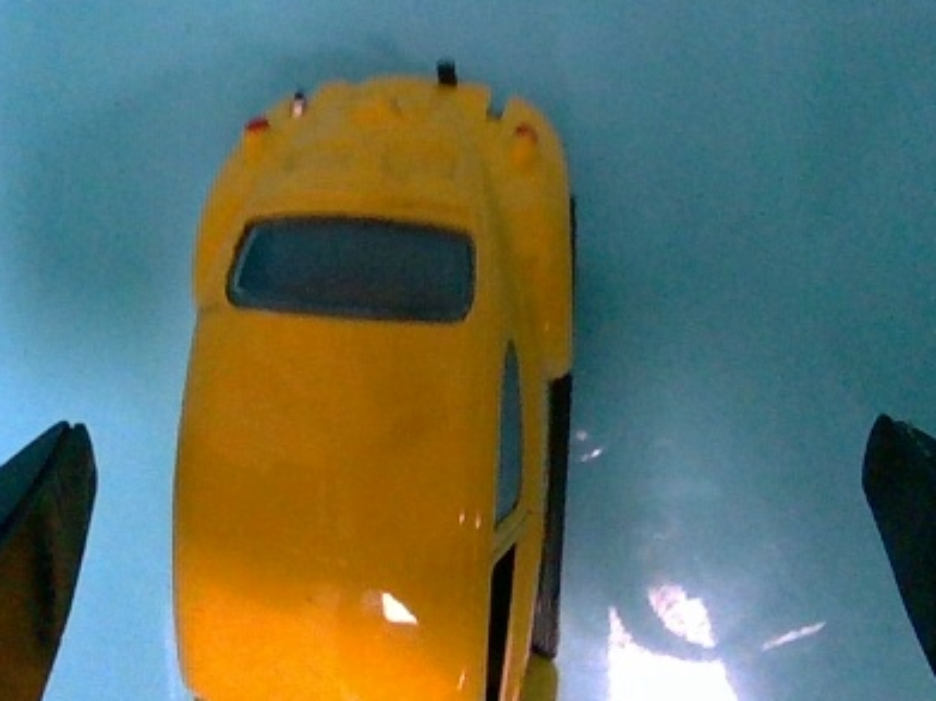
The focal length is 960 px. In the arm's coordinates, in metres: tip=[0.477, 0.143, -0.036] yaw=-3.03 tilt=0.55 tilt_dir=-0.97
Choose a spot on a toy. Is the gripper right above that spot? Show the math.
Toy: at (374, 434)
Going straight down, the gripper lands at: (461, 430)
Offset right in the image ≈ -0.007 m
Offset up in the image ≈ 0.002 m
Image right, in the arm's axes = (cos(yaw), sin(yaw)) = (cos(-3.03), sin(-3.03)) = (-0.994, -0.111)
Image up, in the arm's axes = (-sin(yaw), cos(yaw)) = (0.111, -0.994)
Move = offset right · image right + offset up · image up = -0.007 · (-0.994, -0.111) + 0.002 · (0.111, -0.994) = (0.007, -0.001) m
Target = tip + move = (0.477, 0.143) + (0.007, -0.001) = (0.484, 0.142) m
Length of the move = √(0.007² + (-0.001)²) = 0.007 m
Lined up (within 0.02 m)? 0.007 < 0.02, so yes
